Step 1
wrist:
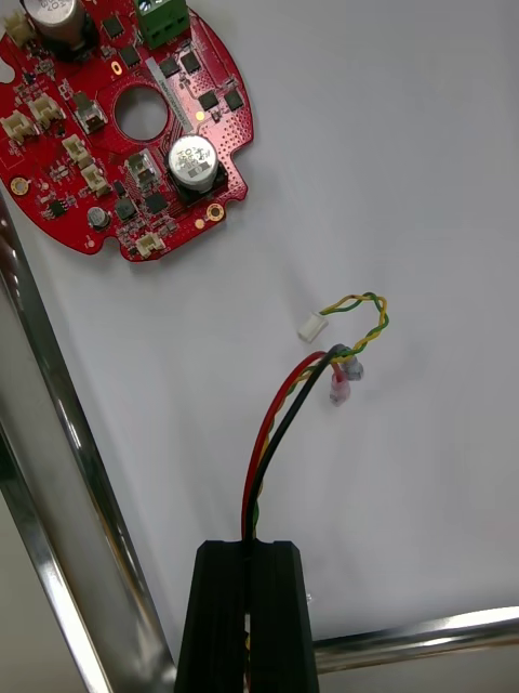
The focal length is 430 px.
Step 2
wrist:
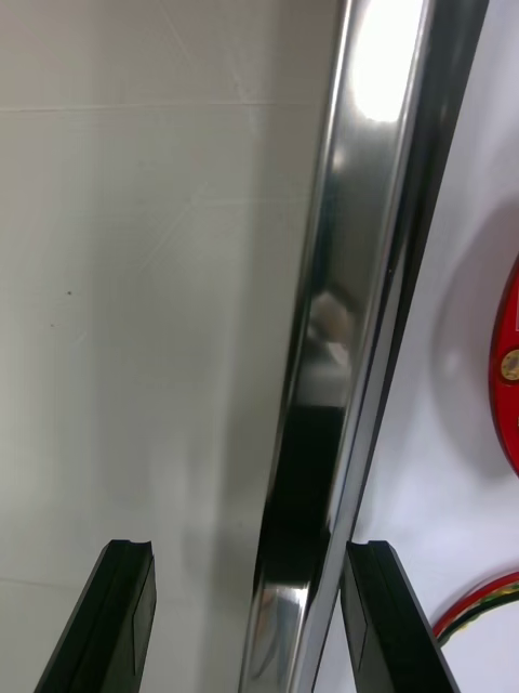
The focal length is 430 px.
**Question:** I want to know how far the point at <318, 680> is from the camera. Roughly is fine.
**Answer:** About 13 cm

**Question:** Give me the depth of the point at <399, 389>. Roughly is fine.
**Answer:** About 10 cm

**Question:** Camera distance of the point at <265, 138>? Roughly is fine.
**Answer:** About 8 cm

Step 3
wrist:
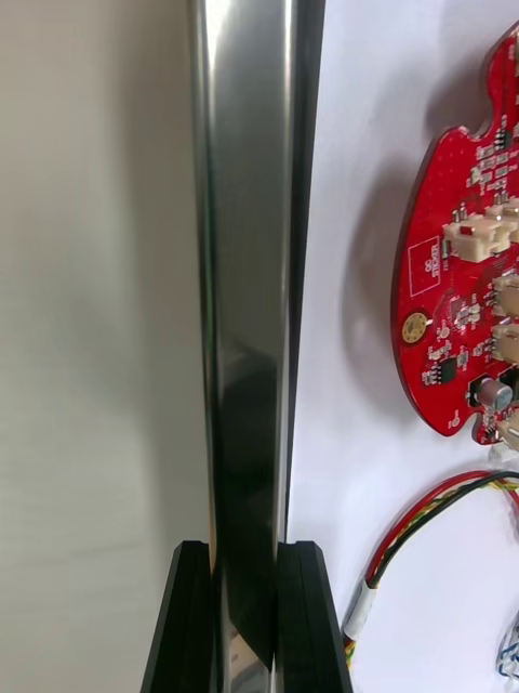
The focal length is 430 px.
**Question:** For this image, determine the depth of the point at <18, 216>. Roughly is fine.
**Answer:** About 9 cm

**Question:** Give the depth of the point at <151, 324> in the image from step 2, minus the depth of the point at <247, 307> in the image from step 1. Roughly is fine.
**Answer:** -7 cm

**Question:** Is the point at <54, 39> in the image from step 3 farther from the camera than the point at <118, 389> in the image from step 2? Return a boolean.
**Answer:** False

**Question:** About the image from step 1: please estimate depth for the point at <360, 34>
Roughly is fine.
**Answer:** About 14 cm

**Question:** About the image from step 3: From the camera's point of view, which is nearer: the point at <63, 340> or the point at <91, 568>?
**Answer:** The point at <63, 340>

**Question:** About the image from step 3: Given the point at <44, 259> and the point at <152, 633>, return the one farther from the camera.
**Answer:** The point at <152, 633>

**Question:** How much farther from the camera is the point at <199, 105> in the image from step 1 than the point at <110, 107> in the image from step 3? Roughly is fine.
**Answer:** 6 cm

